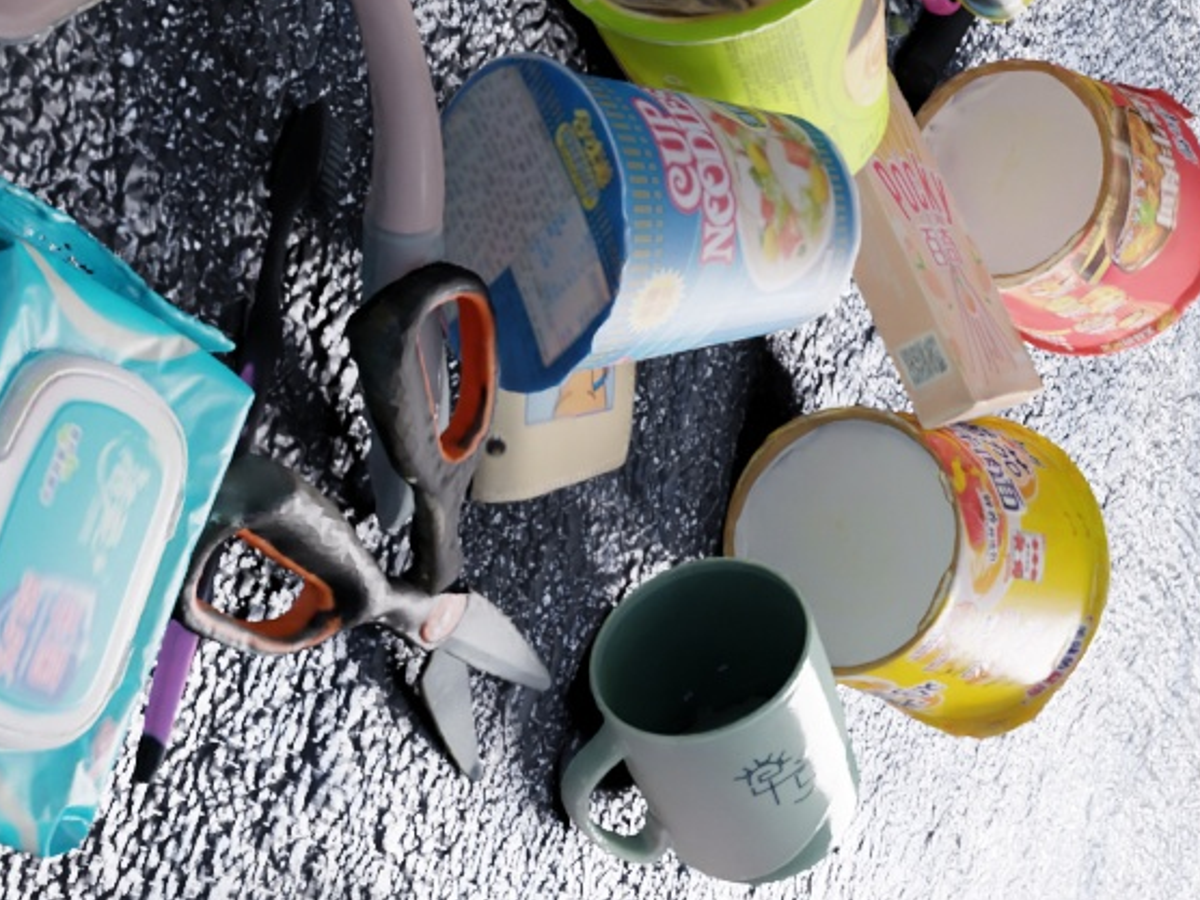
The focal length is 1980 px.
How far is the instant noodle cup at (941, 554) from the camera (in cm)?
81.7
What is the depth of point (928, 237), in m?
0.795
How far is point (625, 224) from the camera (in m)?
0.551
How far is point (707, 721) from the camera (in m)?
0.699
